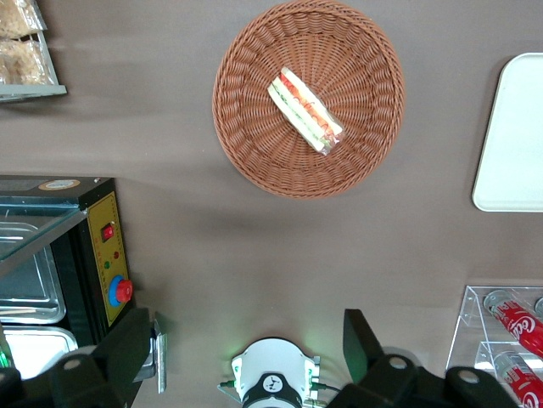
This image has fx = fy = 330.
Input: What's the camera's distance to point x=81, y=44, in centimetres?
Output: About 53.0 cm from the camera.
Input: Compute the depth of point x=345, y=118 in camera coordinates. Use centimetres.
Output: About 54.5 cm.
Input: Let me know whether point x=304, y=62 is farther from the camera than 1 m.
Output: No
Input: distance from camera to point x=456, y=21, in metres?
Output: It's 0.505 m away.
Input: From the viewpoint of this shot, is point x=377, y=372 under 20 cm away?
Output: Yes
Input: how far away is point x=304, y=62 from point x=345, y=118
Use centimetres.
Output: Roughly 11.2 cm in a straight line.
